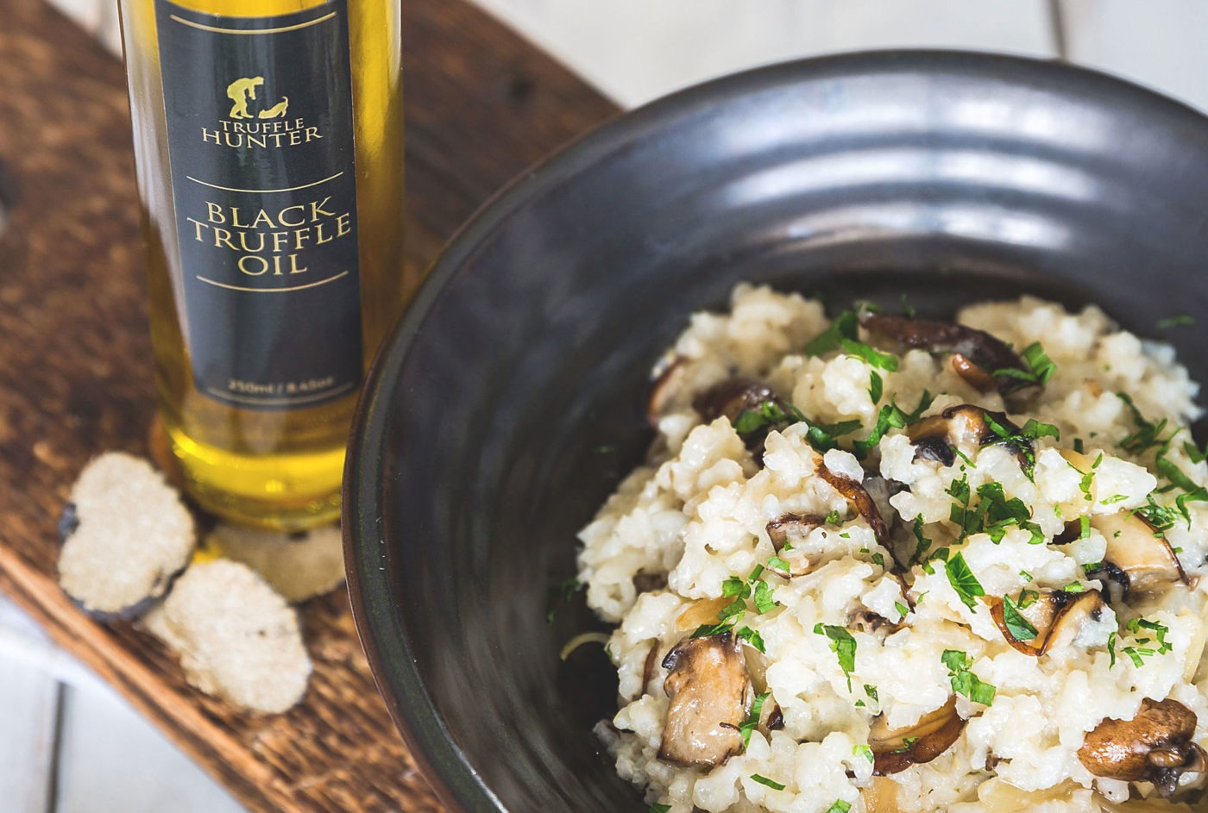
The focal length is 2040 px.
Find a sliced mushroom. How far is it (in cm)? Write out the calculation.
Pixel: (956, 343)
Endpoints: (864, 313), (1033, 385)
Apparent size = sqrt((1033 - 864)**2 + (385 - 313)**2) = 184 px
Actual size ~ 3.4 cm
Depth = focal length * actual size / apparent size = 2040 * 3.4 / 184 = 37.7 cm
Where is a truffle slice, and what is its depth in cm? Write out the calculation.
Pixel: (233, 637)
Endpoints: (177, 582), (301, 698)
Apparent size = sqrt((301 - 177)**2 + (698 - 582)**2) = 170 px
Actual size ~ 3.2 cm
Depth = focal length * actual size / apparent size = 2040 * 3.2 / 170 = 38.4 cm
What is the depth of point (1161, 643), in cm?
32.6
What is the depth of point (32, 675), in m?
0.407
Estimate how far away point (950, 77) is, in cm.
40.5
